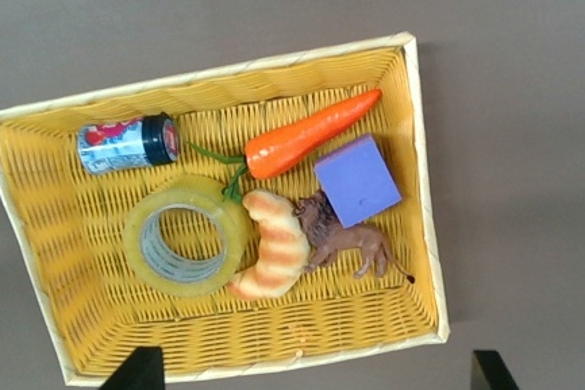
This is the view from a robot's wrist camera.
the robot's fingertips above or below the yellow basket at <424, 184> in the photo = Below.
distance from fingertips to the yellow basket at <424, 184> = 0.313 meters.
